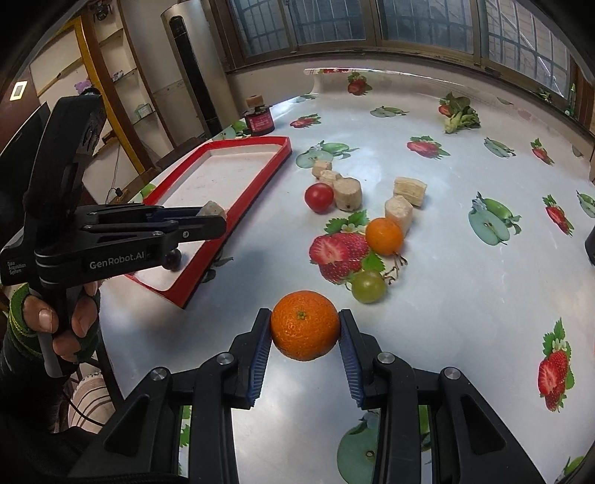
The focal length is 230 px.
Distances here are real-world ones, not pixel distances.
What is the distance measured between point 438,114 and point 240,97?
2.004m

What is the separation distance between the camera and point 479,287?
166 mm

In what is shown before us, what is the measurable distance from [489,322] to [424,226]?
12.1 cm

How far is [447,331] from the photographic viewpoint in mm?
153

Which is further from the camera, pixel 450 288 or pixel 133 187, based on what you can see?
pixel 133 187

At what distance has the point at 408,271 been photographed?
193mm

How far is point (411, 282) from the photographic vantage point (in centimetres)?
18.6

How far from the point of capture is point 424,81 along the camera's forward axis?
0.396 m

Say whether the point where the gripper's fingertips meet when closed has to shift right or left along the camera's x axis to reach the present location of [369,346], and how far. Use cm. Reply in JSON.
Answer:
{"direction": "right", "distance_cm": 2.6}

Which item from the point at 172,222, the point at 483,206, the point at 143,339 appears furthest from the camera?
the point at 483,206

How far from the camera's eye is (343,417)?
133mm

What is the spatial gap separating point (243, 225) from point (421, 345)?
22.9 cm

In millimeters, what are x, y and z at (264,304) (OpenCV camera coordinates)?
(-35, 43, 201)

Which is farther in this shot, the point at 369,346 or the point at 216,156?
the point at 216,156

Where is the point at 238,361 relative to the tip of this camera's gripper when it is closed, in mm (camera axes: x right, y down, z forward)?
(-25, 2, -54)

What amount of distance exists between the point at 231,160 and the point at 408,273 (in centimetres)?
35.5

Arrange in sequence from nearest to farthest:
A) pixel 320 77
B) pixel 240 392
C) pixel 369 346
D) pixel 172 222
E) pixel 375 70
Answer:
pixel 240 392, pixel 369 346, pixel 172 222, pixel 375 70, pixel 320 77

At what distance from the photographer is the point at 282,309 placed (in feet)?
0.358

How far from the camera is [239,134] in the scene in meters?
0.465

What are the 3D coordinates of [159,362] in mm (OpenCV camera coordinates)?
(-142, 106, 177)

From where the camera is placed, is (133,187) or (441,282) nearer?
(441,282)

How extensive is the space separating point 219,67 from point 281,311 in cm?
220.2

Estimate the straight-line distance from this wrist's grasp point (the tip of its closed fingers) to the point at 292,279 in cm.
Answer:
8.4

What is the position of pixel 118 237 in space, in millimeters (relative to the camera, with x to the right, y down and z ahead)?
(-101, -10, 94)

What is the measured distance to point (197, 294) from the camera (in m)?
0.220

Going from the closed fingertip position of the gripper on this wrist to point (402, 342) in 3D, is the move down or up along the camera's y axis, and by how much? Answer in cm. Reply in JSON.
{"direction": "down", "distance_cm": 3.1}

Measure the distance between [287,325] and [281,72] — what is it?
6.252ft
